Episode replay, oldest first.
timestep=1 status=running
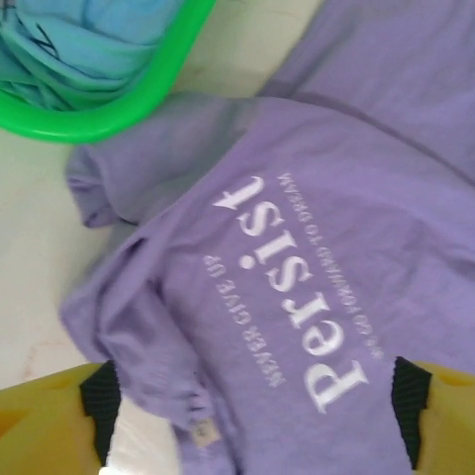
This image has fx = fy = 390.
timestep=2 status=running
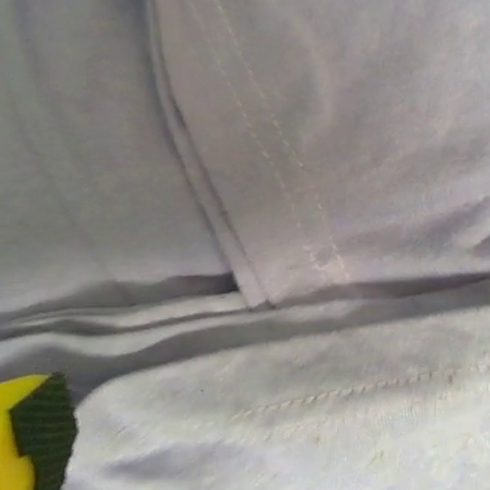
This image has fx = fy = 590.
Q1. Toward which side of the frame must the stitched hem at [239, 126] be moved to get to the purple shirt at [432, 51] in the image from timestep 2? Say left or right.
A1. Right

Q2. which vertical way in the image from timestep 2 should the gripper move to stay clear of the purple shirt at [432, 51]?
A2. Down

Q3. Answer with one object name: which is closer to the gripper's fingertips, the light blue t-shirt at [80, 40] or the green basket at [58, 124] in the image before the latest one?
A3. The green basket

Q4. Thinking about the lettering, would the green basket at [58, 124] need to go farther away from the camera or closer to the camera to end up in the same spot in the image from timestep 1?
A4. Farther

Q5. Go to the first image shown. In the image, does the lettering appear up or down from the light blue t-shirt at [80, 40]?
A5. Down

